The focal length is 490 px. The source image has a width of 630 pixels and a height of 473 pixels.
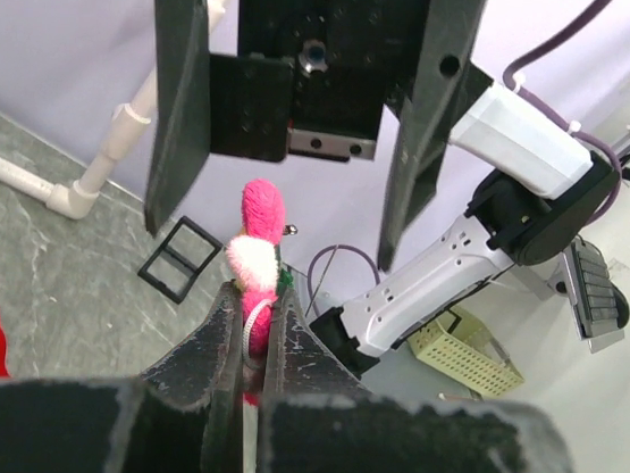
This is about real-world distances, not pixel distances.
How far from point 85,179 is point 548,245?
52.6cm

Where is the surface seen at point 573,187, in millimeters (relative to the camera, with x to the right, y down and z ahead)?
(238, -46, 465)

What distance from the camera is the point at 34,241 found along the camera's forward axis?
552mm

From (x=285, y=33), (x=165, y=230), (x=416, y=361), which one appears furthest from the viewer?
(x=416, y=361)

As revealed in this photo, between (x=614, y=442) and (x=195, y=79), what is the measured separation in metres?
1.944

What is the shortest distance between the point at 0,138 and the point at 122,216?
18.7 cm

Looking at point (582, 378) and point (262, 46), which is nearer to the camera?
point (262, 46)

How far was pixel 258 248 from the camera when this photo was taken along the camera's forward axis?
125 mm

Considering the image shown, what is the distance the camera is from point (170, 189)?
7.36 inches

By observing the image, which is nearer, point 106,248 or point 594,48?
point 106,248

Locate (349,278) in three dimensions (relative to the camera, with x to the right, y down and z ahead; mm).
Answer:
(62, 78, 931)

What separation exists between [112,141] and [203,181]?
0.250 m

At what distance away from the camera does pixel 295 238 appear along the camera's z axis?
87.7 cm

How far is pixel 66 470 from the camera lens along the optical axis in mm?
30

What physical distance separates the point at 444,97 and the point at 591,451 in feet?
6.207

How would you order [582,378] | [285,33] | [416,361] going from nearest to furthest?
1. [285,33]
2. [416,361]
3. [582,378]

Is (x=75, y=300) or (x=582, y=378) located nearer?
(x=75, y=300)

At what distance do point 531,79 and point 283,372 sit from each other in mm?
854

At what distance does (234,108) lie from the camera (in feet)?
0.771

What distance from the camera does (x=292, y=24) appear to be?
227 mm

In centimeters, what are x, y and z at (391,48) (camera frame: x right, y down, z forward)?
(3.3, -8.2, 21.5)

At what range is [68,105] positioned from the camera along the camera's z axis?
71.5 centimetres

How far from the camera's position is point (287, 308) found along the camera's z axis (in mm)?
118
